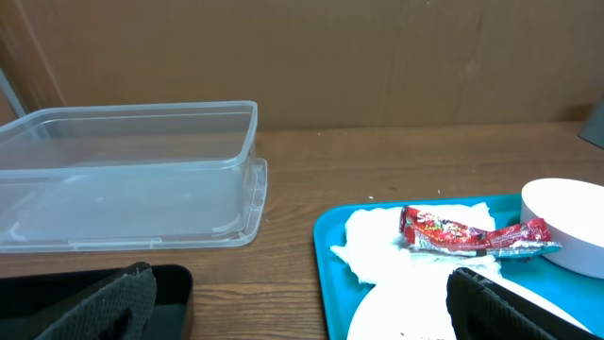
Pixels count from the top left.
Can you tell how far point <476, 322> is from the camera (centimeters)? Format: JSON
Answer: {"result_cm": 8.1}
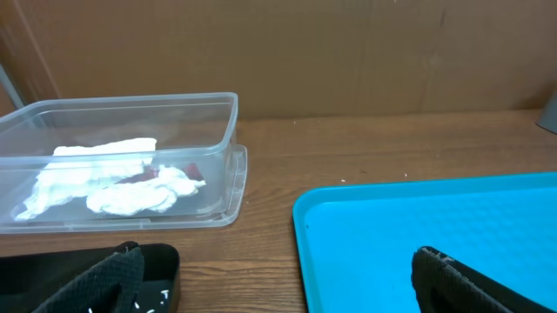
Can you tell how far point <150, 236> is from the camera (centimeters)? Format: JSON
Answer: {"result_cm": 32.3}
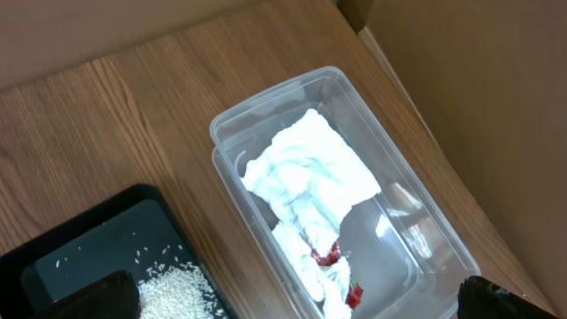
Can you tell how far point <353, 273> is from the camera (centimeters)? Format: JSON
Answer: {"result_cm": 44.2}
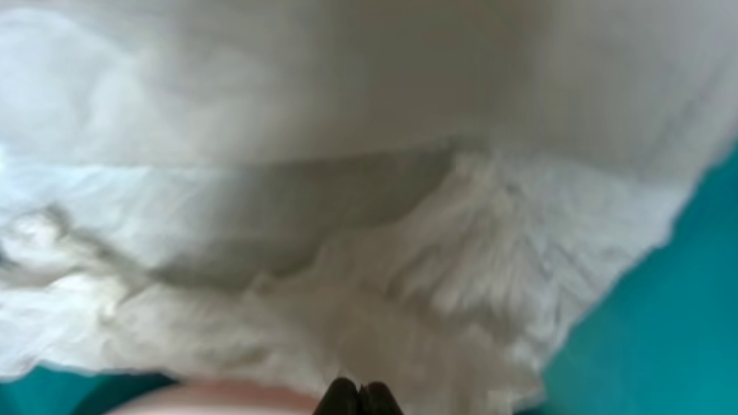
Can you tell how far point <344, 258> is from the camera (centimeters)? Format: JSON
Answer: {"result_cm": 10.5}
